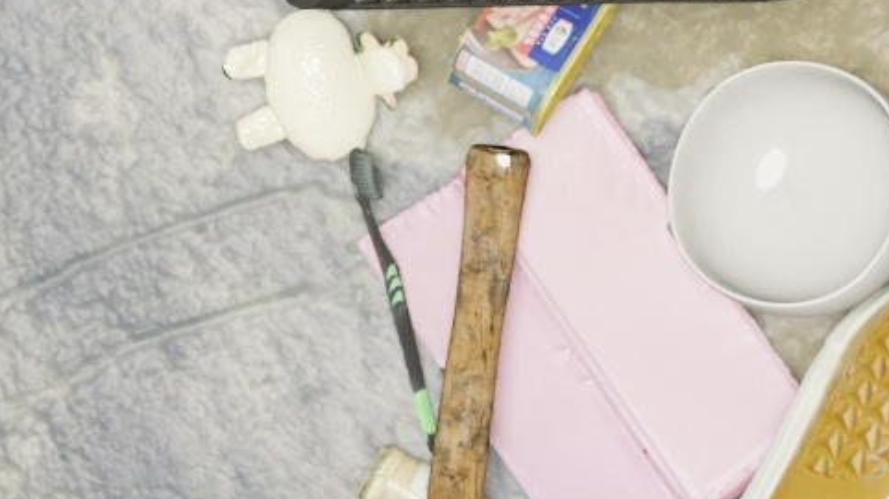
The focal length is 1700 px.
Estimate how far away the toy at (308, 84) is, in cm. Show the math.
Opposite edges: (222, 70), (418, 70)
Physical size across the line of sight ≈ 10.9 cm
Size in pixels = 418 - 222 = 196 px
Distance from the camera = focal length * physical size / size in pixels = 1700 * 10.9 / 196 = 94.5 cm
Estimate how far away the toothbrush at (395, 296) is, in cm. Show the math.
Opposite edges: (359, 149), (432, 446)
Physical size across the line of sight ≈ 17.2 cm
Size in pixels = sqrt((432 - 359)^2 + (446 - 149)^2) = 306 px
Distance from the camera = focal length * physical size / size in pixels = 1700 * 17.2 / 306 = 95.6 cm
